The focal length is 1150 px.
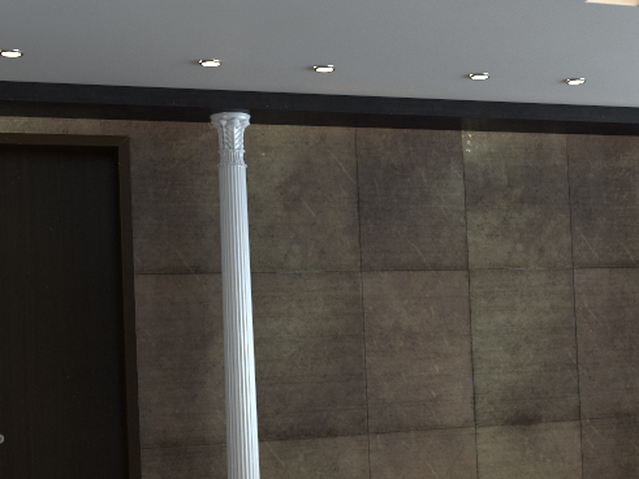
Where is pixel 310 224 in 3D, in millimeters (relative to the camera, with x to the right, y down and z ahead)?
(-51, -89, 7093)

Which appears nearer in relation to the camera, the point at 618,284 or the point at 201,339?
the point at 201,339

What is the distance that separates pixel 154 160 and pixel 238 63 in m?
1.11

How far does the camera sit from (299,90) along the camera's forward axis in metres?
6.65

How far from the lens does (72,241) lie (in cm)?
694

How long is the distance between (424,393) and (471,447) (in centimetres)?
47

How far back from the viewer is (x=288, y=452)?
272 inches

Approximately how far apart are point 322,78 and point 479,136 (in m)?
1.49

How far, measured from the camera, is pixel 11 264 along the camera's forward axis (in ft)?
22.4

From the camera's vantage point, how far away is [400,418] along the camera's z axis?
23.3 feet

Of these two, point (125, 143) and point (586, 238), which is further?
point (586, 238)

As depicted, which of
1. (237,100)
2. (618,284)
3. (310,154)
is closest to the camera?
(237,100)

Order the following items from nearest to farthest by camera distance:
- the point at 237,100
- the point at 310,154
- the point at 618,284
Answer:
the point at 237,100
the point at 310,154
the point at 618,284

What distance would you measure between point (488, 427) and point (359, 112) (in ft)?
7.08

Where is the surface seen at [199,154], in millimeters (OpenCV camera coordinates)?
(-700, -498, 6959)

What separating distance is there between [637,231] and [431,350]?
5.61 feet

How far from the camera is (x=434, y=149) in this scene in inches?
290

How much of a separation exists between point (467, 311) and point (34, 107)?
2.87 metres

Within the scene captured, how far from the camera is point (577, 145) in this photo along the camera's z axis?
765 cm

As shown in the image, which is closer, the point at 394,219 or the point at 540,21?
the point at 540,21

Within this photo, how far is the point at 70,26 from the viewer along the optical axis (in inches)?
211

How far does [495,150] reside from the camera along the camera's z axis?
7485mm

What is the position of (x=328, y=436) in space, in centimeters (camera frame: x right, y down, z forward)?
(6, 120, 697)
